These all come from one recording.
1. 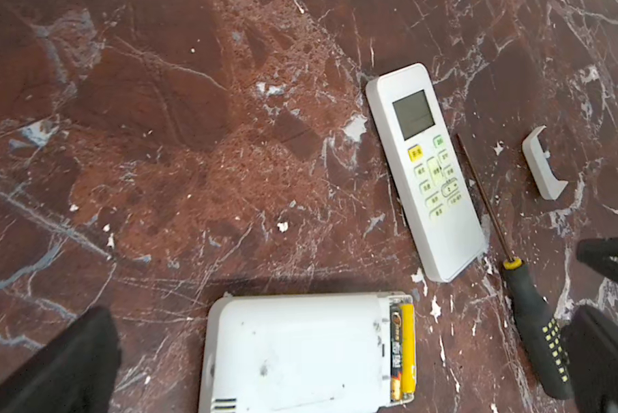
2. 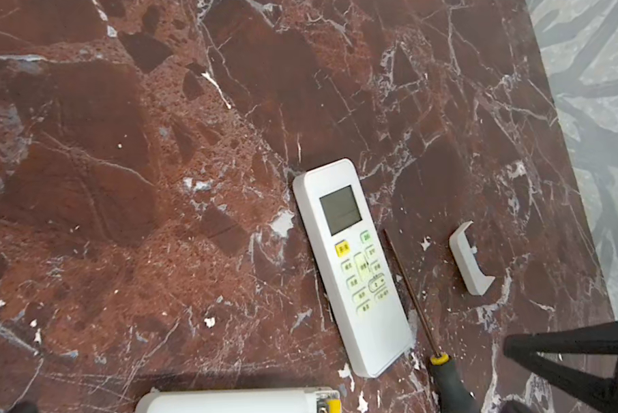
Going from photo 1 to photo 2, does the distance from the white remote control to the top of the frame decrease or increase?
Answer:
Increase
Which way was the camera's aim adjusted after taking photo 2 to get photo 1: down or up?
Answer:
Down
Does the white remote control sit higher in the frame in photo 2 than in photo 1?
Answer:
No
